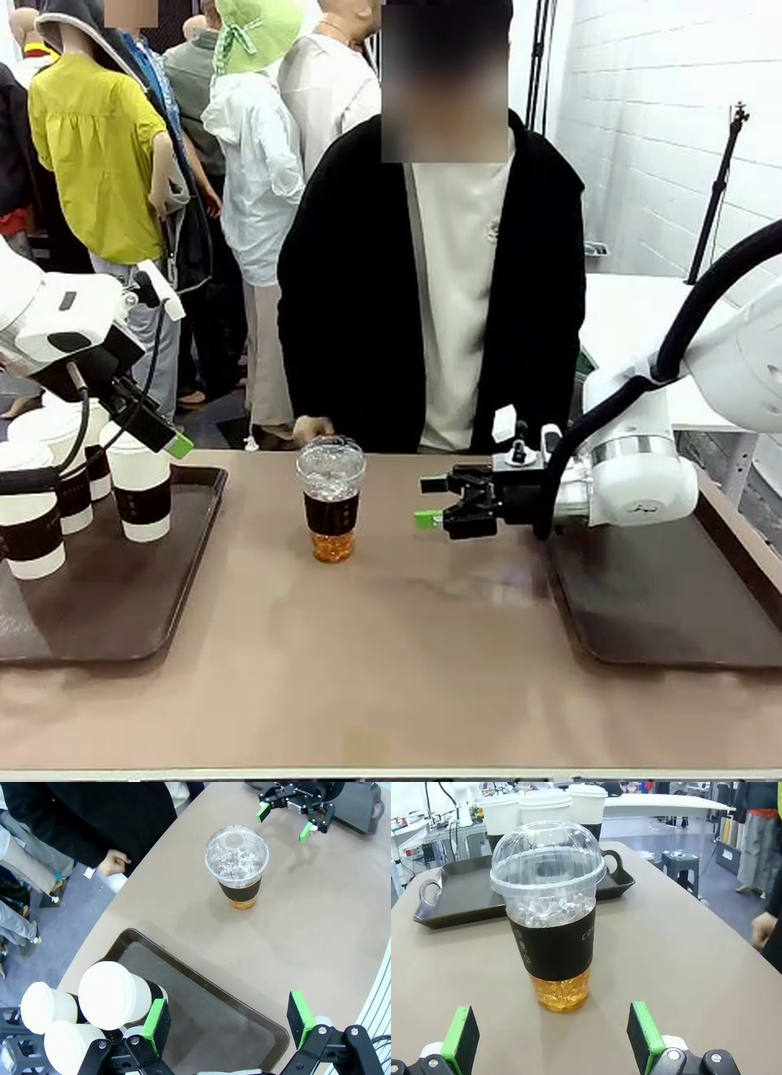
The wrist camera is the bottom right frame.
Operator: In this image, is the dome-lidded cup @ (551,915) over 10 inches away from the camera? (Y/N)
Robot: N
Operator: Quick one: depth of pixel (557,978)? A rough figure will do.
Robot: 23 centimetres
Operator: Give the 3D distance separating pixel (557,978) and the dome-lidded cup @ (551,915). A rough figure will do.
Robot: 7 centimetres
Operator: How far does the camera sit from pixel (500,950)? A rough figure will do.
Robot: 36 centimetres
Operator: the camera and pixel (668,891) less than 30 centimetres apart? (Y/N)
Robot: N
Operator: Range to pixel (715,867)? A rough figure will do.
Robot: 296 centimetres
